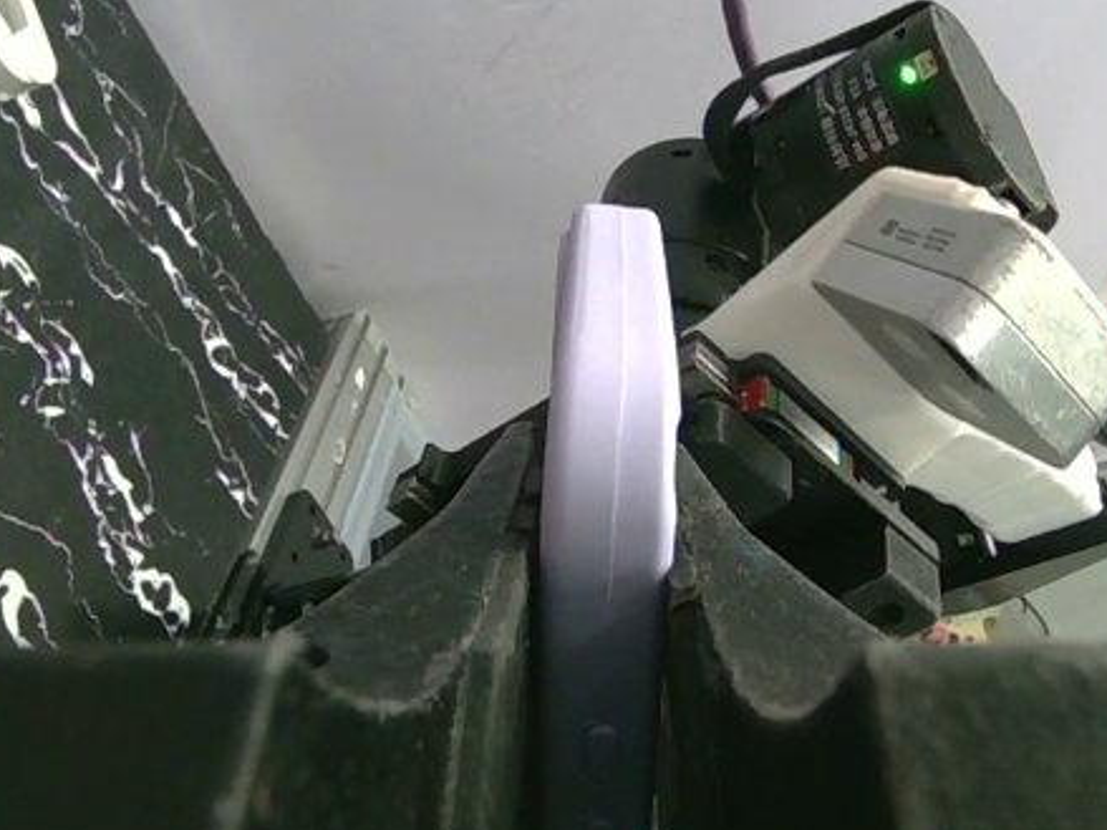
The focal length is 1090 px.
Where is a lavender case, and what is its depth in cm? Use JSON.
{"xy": [611, 377], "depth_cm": 10.7}
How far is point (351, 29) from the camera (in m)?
0.69
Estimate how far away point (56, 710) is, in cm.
3.3
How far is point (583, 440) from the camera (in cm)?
10.3
